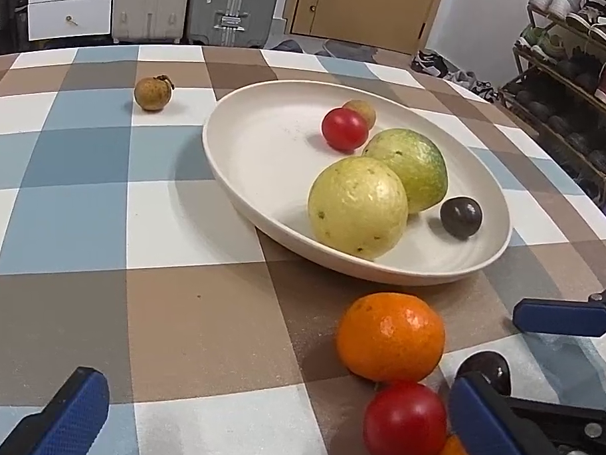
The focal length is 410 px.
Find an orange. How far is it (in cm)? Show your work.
Position in the image: (390, 336)
Edges: (390, 292), (390, 381)
Size in the image = 381 − 292 = 89 px
Physical size ≈ 3.2 cm
Distance = focal length × physical size ÷ size in the image = 410 × 3.2 ÷ 89 = 14.7 cm
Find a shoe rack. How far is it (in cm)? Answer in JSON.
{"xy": [534, 62], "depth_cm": 127.7}
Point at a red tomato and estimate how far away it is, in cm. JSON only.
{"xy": [405, 420], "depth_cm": 12.0}
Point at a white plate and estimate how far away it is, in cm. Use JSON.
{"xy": [264, 147], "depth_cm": 26.1}
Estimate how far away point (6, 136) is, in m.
0.229
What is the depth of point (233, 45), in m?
1.490
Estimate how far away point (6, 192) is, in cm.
19.3
